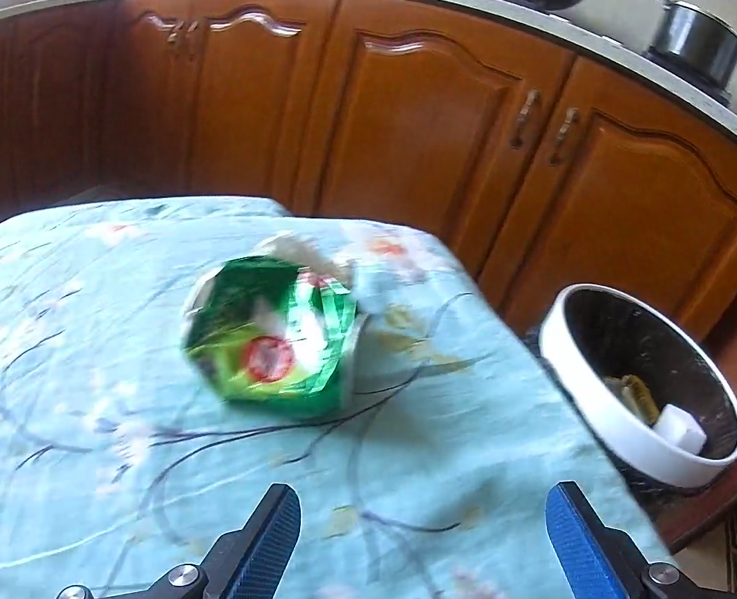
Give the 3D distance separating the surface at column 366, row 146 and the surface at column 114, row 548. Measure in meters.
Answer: about 0.895 m
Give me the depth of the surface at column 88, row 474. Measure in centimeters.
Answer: about 17.2 cm
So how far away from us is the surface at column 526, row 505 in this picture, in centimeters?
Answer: about 20.0 cm
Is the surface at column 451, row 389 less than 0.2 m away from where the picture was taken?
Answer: no
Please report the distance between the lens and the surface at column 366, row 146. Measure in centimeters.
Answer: about 91.8 cm
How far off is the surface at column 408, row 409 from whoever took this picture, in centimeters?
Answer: about 24.9 cm
